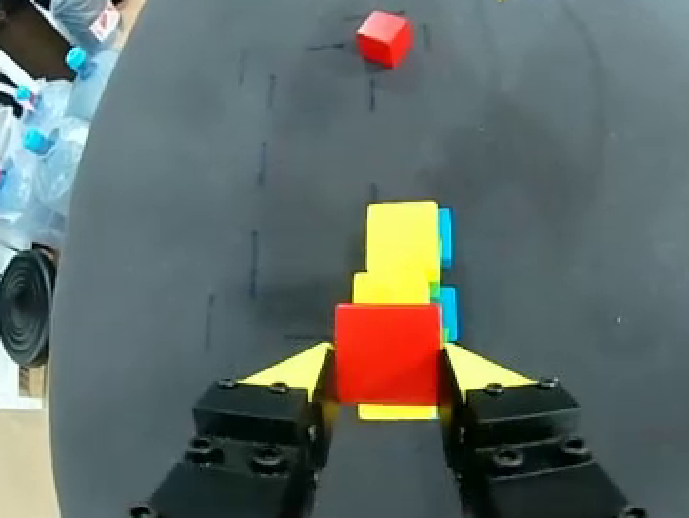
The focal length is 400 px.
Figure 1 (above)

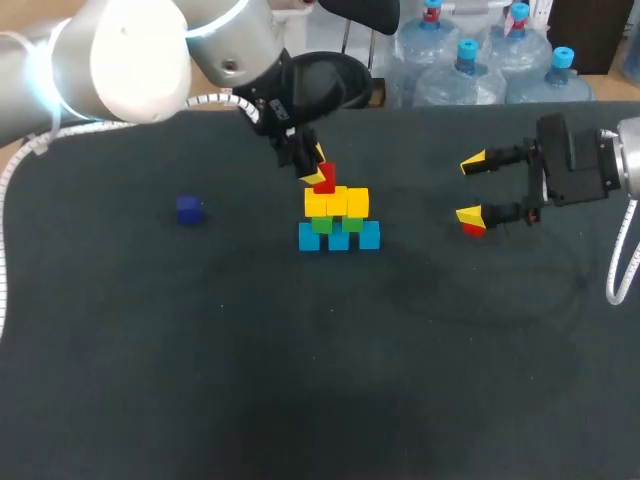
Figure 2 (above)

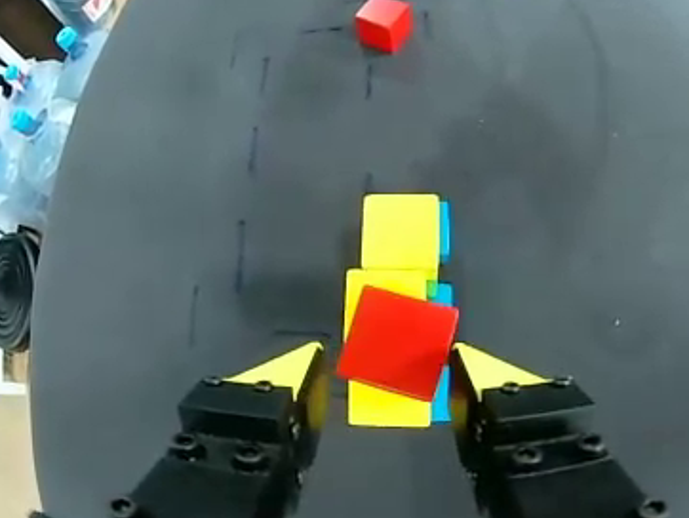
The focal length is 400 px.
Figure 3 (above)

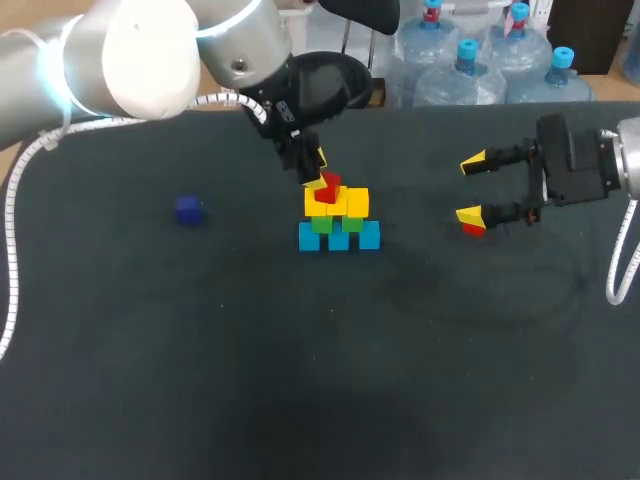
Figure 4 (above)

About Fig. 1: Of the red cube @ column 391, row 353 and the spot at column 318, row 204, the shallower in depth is the red cube @ column 391, row 353.
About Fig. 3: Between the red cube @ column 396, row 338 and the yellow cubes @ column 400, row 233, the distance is 48mm.
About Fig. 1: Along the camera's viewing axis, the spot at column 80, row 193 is 331mm out.
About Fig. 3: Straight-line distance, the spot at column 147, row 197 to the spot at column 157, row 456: 195mm.
